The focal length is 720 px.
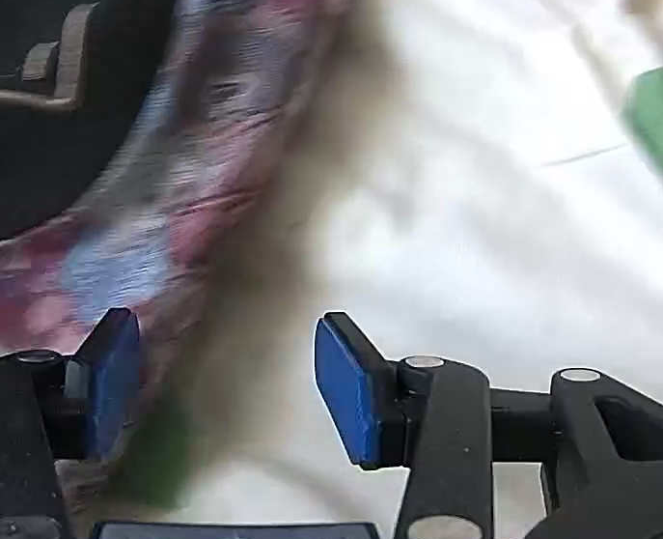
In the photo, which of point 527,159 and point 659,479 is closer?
point 659,479

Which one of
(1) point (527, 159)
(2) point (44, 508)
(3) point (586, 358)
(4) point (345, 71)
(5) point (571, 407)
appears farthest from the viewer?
(4) point (345, 71)

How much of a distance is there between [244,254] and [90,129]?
56 millimetres

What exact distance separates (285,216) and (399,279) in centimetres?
3.9

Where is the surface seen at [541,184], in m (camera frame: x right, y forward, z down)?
(0.059, 0.195, -0.022)

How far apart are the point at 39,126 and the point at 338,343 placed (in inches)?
4.62

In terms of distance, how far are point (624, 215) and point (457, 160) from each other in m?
0.051

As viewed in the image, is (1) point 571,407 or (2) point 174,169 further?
(2) point 174,169

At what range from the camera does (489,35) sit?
0.706ft

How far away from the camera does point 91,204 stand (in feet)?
0.629

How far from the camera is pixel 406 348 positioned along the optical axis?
0.622ft

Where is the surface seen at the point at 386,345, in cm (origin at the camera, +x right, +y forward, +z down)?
(1.5, 19.1, 2.0)

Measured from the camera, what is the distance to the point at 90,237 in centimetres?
19.2

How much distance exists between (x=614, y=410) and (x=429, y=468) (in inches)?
1.11

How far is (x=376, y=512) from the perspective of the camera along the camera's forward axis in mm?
178

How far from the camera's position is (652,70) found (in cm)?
19.1

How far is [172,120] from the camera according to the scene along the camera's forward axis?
0.643 ft

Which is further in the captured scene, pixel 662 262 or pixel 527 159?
pixel 527 159

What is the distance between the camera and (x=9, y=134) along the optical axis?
0.184 meters

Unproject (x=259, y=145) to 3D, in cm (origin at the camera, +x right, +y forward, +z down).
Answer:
(-2.0, 20.1, -3.5)

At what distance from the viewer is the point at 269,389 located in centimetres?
19.4

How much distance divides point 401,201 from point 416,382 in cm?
11.1

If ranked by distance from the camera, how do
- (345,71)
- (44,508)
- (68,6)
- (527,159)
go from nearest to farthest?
(44,508), (527,159), (345,71), (68,6)
